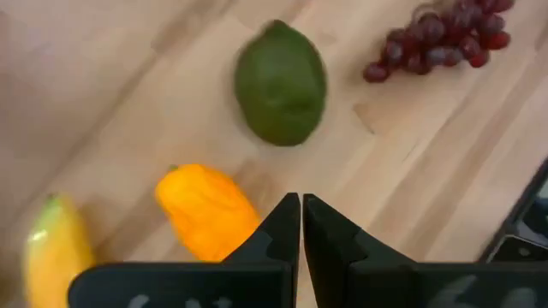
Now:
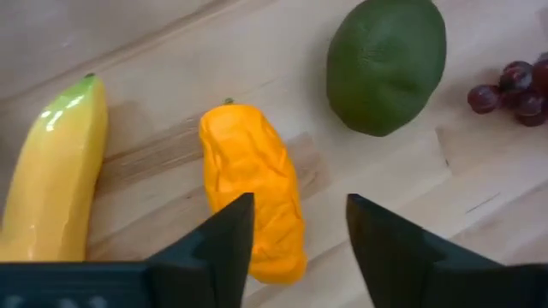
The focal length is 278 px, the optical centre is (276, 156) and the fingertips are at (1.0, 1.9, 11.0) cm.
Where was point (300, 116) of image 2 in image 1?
[238, 144]
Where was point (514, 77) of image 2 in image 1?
[388, 52]
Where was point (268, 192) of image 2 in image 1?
[230, 227]
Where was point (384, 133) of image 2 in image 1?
[304, 140]
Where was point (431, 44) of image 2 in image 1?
[305, 67]
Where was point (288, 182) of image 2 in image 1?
[244, 212]
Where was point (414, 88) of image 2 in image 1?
[308, 104]
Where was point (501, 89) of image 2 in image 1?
[385, 61]
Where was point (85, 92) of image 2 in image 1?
[55, 211]
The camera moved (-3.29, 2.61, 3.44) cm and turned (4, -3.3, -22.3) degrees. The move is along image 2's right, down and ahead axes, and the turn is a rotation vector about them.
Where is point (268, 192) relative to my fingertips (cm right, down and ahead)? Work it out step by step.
Same point in image 1: (230, 227)
Lens distortion: small
Without the rotation = (230, 227) rotated by (-4, 3.3, 22.3) degrees = (218, 227)
Disparity in x = 218 - 268 = -50 px
Pixels from centre = 218 - 276 = -58 px
Depth = (focal length × move right - pixels from centre × move ahead) / disparity = (278 × (-3.29) - (-58) × 3.44) / (-50) = (-914.62 - (-199.52)) / (-50) = -715.1 / (-50) = 14.3 cm
Right of the camera = (x - centre x) × depth / focal length = (268 - 276) × 14.3 / 278 = -0.4 cm
Down from the camera = (y - centre y) × depth / focal length = (192 - 156) × 14.3 / 278 = 1.9 cm
Offset = (right, down, depth) - fingertips = (-0.4, 1.9, 14.3) - (1.0, 1.9, 11.0) = (-1.4, 0.0, 3.3) cm
Would closing now pinch that exact spot? no
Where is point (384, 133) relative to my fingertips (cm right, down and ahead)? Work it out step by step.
Same point in image 1: (304, 140)
Lens distortion: small
Without the rotation = (304, 140) rotated by (-4, 3.3, 22.3) degrees = (320, 174)
Disparity in x = 320 - 384 = -64 px
Pixels from centre = 320 - 276 = 44 px
Depth = (focal length × move right - pixels from centre × move ahead) / disparity = (278 × (-3.29) - 44 × 3.44) / (-64) = (-914.62 - 151.36) / (-64) = -1065.98 / (-64) = 16.7 cm
Right of the camera = (x - centre x) × depth / focal length = (384 - 276) × 16.7 / 278 = 6.5 cm
Down from the camera = (y - centre y) × depth / focal length = (133 - 156) × 16.7 / 278 = -1.4 cm
Offset = (right, down, depth) - fingertips = (6.5, -1.4, 16.7) - (1.0, 1.9, 11.0) = (5.5, -3.3, 5.7) cm
Would closing now pinch that exact spot? no
